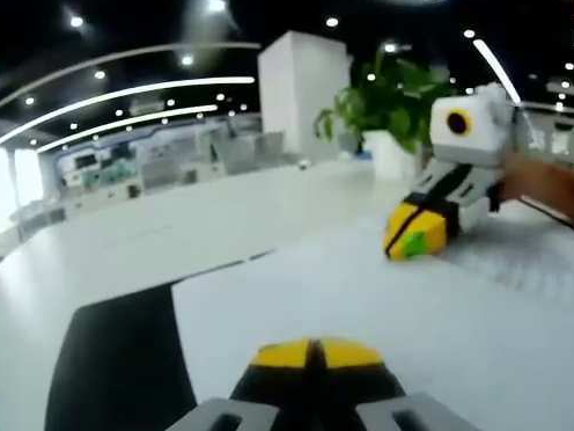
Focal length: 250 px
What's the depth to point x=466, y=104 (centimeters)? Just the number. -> 16.3
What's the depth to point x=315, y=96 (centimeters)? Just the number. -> 323.1
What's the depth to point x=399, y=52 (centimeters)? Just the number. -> 336.6
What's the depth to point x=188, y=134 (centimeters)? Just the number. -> 465.0
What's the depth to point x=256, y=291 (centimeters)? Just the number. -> 18.5
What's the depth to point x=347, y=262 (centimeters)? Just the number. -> 20.8
